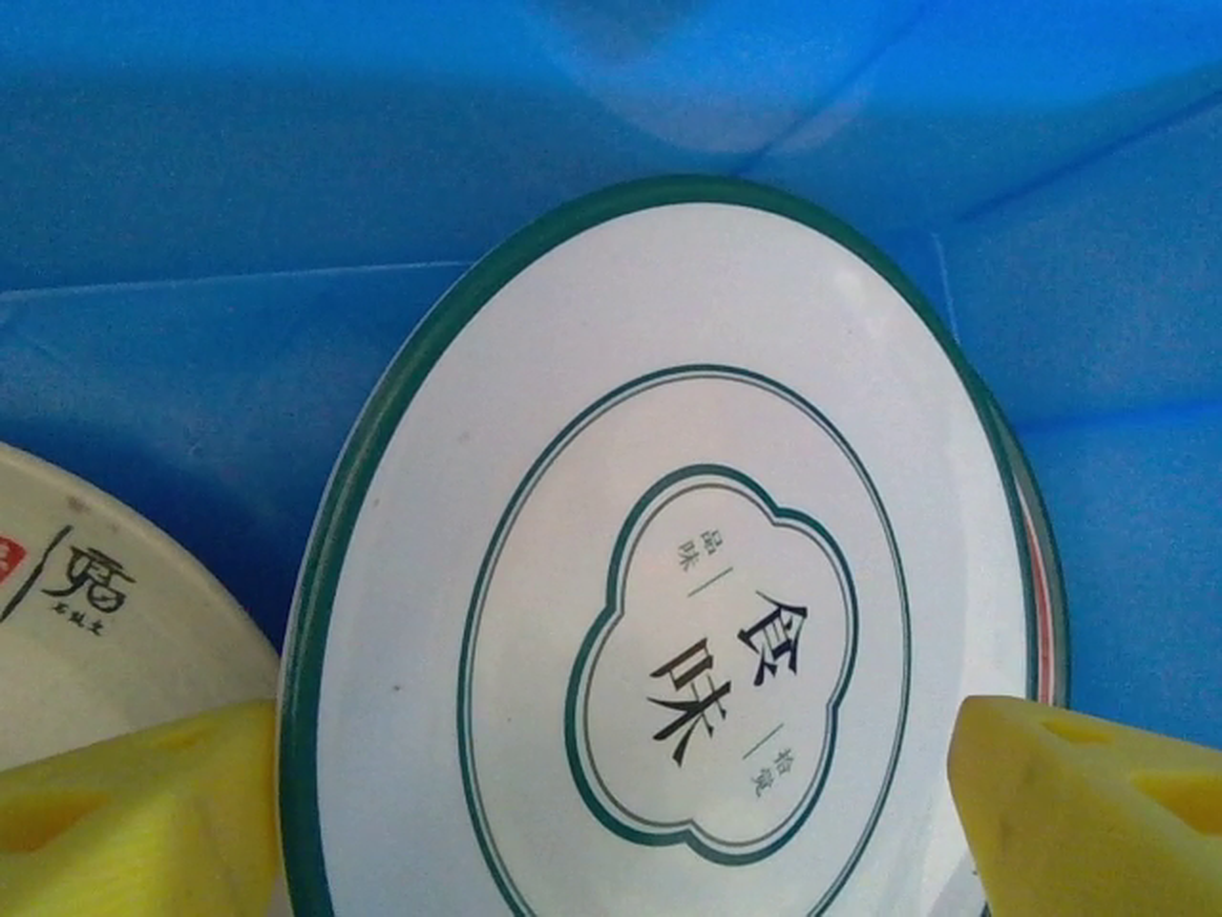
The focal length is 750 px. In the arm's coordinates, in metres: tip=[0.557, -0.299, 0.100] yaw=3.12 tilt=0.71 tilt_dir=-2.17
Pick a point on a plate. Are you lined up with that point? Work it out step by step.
Plate: at (663, 583)
Where the gripper would land if lowered straight down: (545, 696)
Error right in the picture: about 0.024 m
Error up in the picture: about 0.017 m
Picture right, in the arm's axes = (cos(yaw), sin(yaw)) = (cos(3.12), sin(3.12)) = (-1.000, 0.022)
Picture up, in the arm's axes = (-sin(yaw), cos(yaw)) = (-0.022, -1.000)
Move = error right * picture right + error up * picture up = 0.024 * (-1.000, 0.022) + 0.017 * (-0.022, -1.000) = (-0.024, -0.016) m
Goal = tip + move = (0.557, -0.299) + (-0.024, -0.016) = (0.533, -0.315) m
Distance to move = sqrt((-0.024)^2 + (-0.016)^2) = 0.029 m
Lined up (within 0.02 m)? 0.029 >= 0.02, so no
